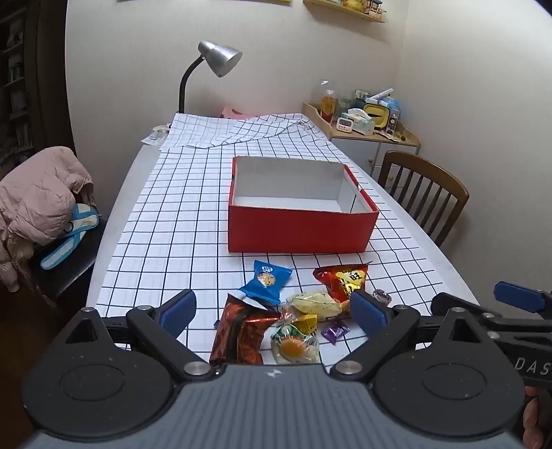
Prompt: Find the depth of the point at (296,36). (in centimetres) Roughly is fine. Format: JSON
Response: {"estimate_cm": 103}

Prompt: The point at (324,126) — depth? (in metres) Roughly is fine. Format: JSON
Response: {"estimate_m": 1.10}

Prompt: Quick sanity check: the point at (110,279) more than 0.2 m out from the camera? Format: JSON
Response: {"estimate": true}

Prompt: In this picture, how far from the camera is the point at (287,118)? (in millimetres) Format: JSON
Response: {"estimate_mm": 1139}

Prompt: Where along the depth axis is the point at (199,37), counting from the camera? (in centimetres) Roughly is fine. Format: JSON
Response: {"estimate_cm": 93}

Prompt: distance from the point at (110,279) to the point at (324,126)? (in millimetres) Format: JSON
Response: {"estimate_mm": 1048}

